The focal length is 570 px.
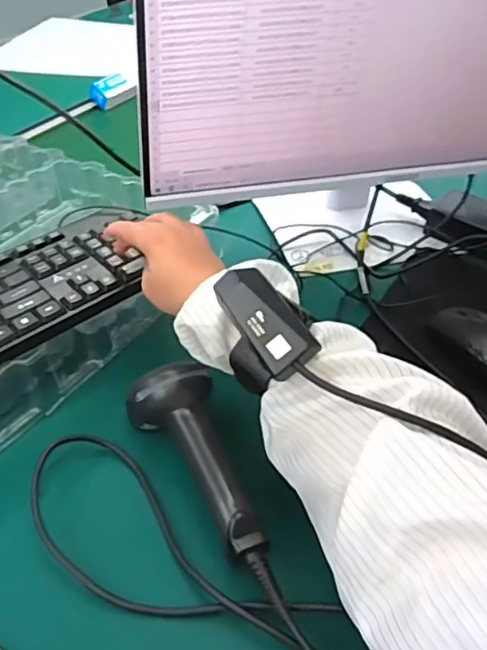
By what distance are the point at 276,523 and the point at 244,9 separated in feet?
1.261

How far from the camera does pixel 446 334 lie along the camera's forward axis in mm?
558

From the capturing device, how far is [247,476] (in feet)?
1.334

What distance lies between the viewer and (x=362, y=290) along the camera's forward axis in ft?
2.059

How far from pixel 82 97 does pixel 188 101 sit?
60.0 cm

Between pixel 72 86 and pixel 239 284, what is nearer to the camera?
pixel 239 284

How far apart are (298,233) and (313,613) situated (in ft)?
1.462

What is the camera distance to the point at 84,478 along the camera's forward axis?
17.26 inches

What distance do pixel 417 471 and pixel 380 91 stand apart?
0.691 meters

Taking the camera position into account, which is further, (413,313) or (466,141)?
(466,141)

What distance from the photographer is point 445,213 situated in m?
0.688

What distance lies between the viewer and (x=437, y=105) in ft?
2.691

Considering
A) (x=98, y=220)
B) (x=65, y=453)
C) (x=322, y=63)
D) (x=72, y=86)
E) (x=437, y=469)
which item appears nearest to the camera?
(x=437, y=469)

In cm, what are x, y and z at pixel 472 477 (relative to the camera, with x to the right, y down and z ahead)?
(10.5, 7.2, 28.3)

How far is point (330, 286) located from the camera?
0.600 meters

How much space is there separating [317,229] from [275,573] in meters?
0.423

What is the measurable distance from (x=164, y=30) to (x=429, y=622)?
1.411 feet

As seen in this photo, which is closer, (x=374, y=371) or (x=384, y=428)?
(x=384, y=428)

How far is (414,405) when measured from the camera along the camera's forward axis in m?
0.321

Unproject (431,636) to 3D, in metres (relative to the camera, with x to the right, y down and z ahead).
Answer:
(0.079, 0.133, 0.254)

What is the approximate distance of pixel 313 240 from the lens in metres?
0.694

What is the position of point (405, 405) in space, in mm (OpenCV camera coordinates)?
(85, 44, 321)

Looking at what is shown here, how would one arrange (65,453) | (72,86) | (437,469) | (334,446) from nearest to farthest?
(437,469) < (334,446) < (65,453) < (72,86)
